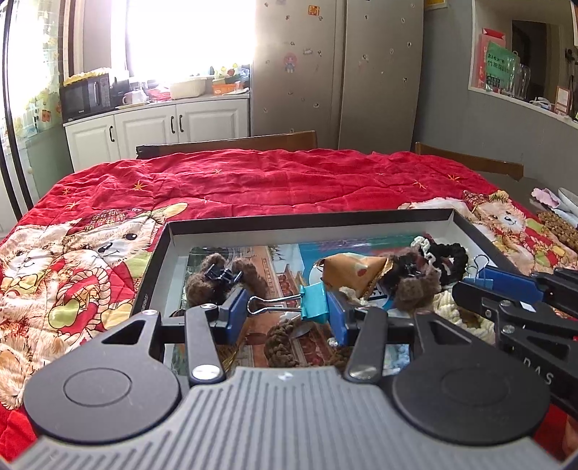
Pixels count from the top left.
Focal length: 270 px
**Question:** Give the depth of the spot at pixel (123, 29) relative to the camera. Measure in meters.
**Answer:** Somewhere near 1.37 m.

**Question:** Estimate the camera's range to the spot at pixel (110, 67). Measure in meters.
**Answer:** The spot at pixel (110, 67) sits about 1.46 m away.

**Question:** Verify: the spot at pixel (90, 65) has smaller depth from the camera than the spot at pixel (192, 319). Return a boolean.
**Answer:** false

**Question:** How far apart are the spot at pixel (72, 130) and the spot at pixel (378, 73) in real space, point to point, in meters?
**Answer:** About 2.01 m.

**Question:** Camera-to-spot at pixel (169, 35) range, in meters?
**Answer:** It's 1.52 m away.

**Question:** please estimate depth for the spot at pixel (72, 130)
Measure in meters.
**Answer:** Roughly 1.36 m.

